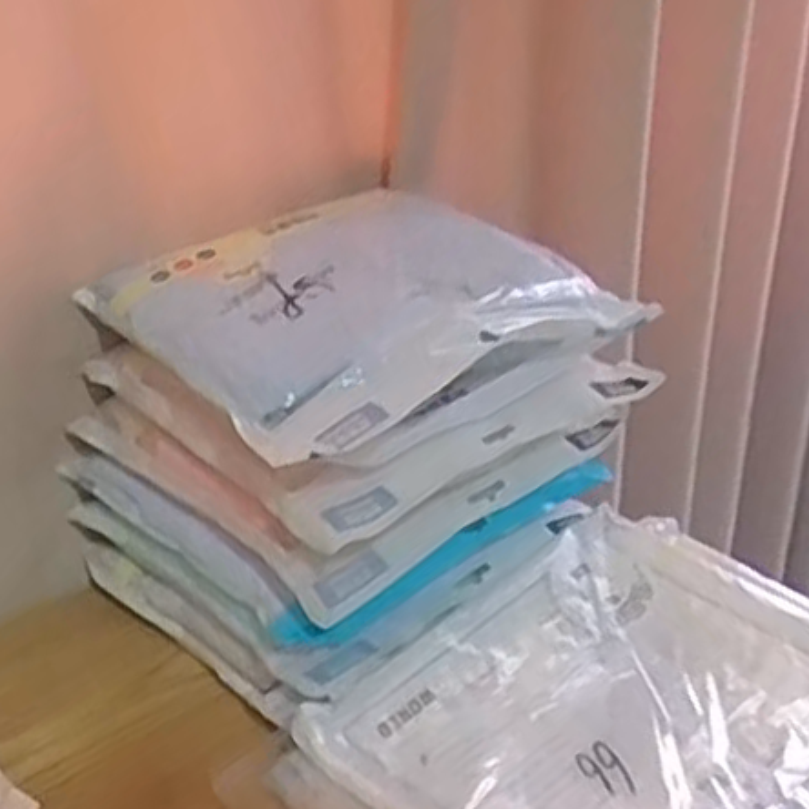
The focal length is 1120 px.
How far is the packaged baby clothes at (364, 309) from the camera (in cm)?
70.5
